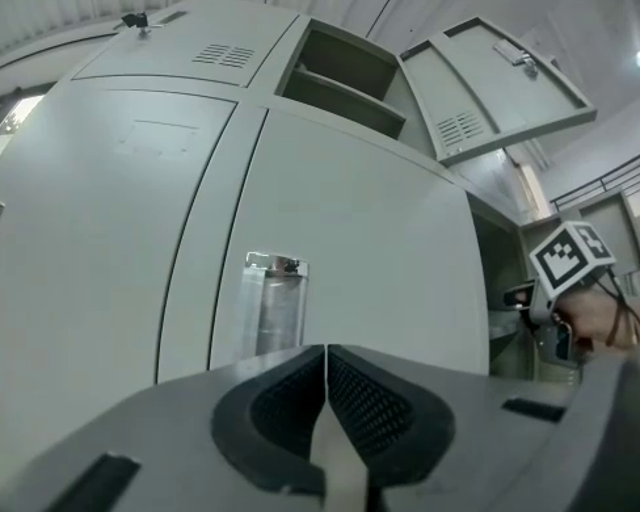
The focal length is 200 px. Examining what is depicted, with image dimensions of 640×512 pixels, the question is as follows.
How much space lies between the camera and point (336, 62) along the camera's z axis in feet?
1.326

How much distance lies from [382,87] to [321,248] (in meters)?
0.605

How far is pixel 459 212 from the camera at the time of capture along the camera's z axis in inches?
9.04

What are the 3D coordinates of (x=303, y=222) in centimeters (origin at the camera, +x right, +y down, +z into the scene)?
(-1.2, -2.5, 14.5)

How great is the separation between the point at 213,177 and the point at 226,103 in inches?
3.62

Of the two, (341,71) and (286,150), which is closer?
(286,150)

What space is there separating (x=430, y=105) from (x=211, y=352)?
479 millimetres

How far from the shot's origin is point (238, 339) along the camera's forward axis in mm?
110

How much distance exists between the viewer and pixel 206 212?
12.2cm

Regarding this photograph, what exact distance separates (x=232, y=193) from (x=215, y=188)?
0.013 metres

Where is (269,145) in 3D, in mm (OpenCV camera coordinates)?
(-44, -95, 153)

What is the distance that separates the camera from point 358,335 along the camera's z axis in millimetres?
138

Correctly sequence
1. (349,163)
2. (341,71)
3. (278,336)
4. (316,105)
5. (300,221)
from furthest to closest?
(341,71) > (316,105) > (349,163) > (300,221) > (278,336)

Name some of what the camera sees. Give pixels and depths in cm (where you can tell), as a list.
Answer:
- closed locker door [346,251]: 15.2 cm
- clear handle [273,301]

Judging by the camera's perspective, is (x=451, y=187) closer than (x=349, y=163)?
No

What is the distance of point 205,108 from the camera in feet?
0.459

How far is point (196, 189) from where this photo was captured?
12.2 centimetres

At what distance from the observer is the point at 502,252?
0.396m
